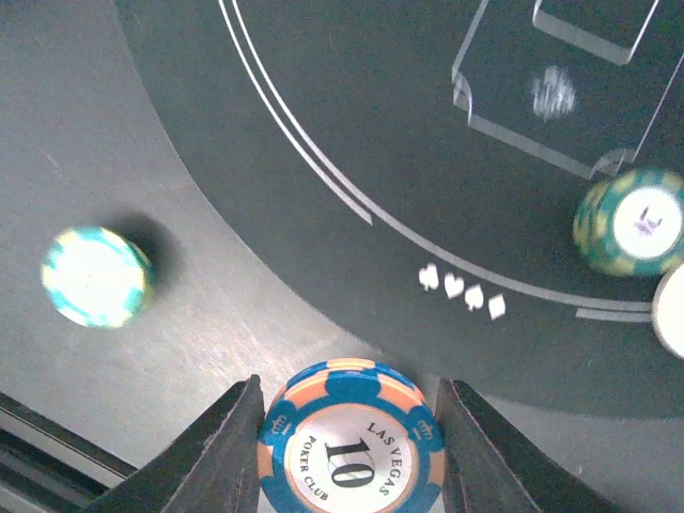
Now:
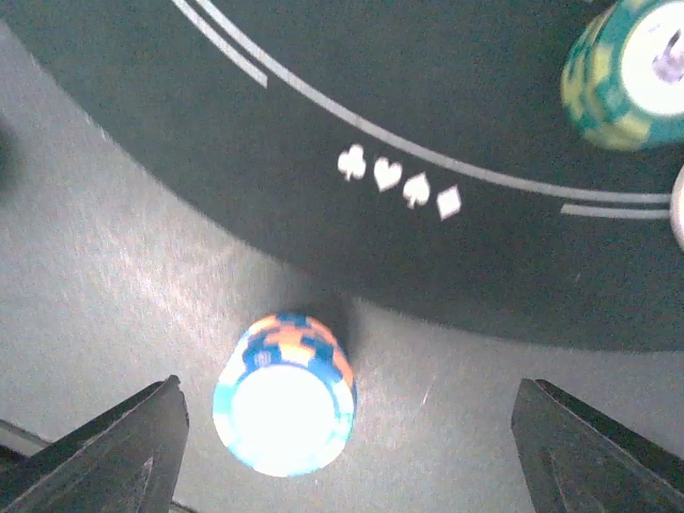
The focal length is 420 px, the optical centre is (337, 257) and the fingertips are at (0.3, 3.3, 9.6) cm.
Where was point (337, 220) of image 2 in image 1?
[417, 318]
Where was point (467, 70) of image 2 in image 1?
[509, 217]
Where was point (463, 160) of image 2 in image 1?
[507, 277]
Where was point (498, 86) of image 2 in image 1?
[530, 227]
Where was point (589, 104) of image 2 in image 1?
[593, 247]
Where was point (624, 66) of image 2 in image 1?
[615, 226]
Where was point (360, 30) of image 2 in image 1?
[436, 189]
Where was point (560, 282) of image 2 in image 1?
[576, 366]
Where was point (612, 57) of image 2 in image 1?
[608, 220]
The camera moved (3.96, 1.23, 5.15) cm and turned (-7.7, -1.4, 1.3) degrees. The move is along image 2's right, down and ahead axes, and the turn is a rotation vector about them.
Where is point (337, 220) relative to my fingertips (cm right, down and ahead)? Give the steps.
Match in image 1: (417, 318)
Lens distortion: small
Corrected for the turn = (417, 318) rotated by (7.7, 1.4, -1.3) degrees = (428, 259)
Parallax in x = 428 - 337 = 91 px
Pixels from centre = 428 - 337 = 91 px
Depth = (focal length * move right - pixels from centre * move ahead) / parallax = (420 * 3.96 - 91 * 5.15) / 91 = (1663.2 - 468.65) / 91 = 1194.55 / 91 = 13.1 cm
Right of the camera = (x - centre x) * depth / focal length = (337 - 337) * 13.1 / 420 = 0.0 cm
Down from the camera = (y - centre y) * depth / focal length = (220 - 257) * 13.1 / 420 = -1.2 cm
From the fingertips = (right, down, depth) - fingertips = (0.0, -1.2, 13.1) - (0.3, 3.3, 9.6) = (-0.3, -4.5, 3.5) cm
Is that point where the fingertips would close? no
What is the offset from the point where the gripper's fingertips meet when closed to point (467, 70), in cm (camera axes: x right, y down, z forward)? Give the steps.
Match in image 1: (509, 217)
Lens distortion: small
Corrected for the turn = (509, 217) rotated by (7.7, 1.4, -1.3) degrees = (524, 154)
Parallax in y = 154 - 70 = 84 px
Pixels from centre = 154 - 257 = -103 px
Depth = (focal length * move down - pixels from centre * move ahead) / parallax = (420 * 1.23 - (-103) * 5.15) / 84 = (516.6 - (-530.45)) / 84 = 1047.05 / 84 = 12.5 cm
Right of the camera = (x - centre x) * depth / focal length = (467 - 337) * 12.5 / 420 = 3.9 cm
Down from the camera = (y - centre y) * depth / focal length = (70 - 257) * 12.5 / 420 = -5.6 cm
From the fingertips = (right, down, depth) - fingertips = (3.9, -5.6, 12.5) - (0.3, 3.3, 9.6) = (3.6, -8.9, 2.9) cm
Is that point where the fingertips would close? no
